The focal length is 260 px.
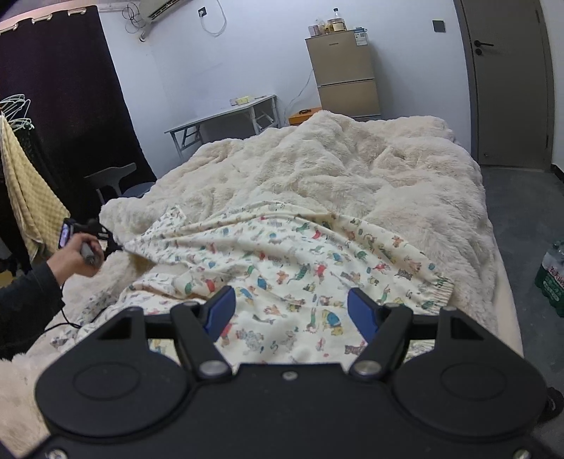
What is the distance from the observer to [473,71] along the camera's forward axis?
1.255 metres

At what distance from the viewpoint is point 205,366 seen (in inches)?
2.20

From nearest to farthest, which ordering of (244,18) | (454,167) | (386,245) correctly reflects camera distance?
(386,245) → (454,167) → (244,18)

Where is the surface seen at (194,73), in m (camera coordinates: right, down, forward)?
(-0.967, -1.566, 2.142)

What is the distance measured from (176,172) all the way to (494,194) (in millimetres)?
1975

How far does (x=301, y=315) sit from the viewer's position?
265 mm

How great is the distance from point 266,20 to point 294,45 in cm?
35.3

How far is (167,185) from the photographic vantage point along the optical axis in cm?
121.1

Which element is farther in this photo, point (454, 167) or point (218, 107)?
point (218, 107)

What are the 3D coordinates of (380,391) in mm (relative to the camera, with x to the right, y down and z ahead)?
(20, 36, 48)

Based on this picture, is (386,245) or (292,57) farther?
(292,57)

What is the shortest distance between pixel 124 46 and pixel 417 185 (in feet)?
9.730

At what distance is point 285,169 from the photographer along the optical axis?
0.630 metres

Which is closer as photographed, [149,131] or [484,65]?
[484,65]

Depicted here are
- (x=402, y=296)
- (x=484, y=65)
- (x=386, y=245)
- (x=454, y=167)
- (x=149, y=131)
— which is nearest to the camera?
(x=402, y=296)

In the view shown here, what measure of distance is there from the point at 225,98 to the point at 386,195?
2242mm

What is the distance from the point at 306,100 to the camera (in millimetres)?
1956

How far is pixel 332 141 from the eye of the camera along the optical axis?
63.8 centimetres

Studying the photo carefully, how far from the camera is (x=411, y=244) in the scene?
332 mm

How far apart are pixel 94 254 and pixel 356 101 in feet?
5.226

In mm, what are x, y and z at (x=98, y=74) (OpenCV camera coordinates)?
(-1701, -1375, 1517)

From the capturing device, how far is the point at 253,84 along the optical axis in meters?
2.034

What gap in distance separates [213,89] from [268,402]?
2.660 meters
